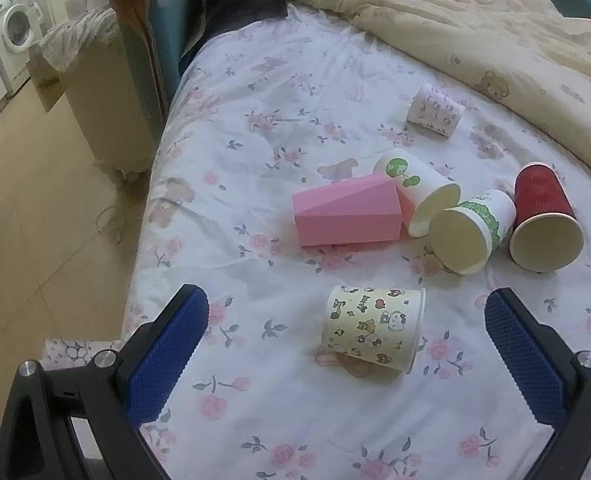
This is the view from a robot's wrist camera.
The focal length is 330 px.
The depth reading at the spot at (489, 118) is 43.5 centimeters.
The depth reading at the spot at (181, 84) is 48.6 centimeters.
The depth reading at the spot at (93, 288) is 84.5 centimeters.
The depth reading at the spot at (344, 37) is 59.6 centimeters.
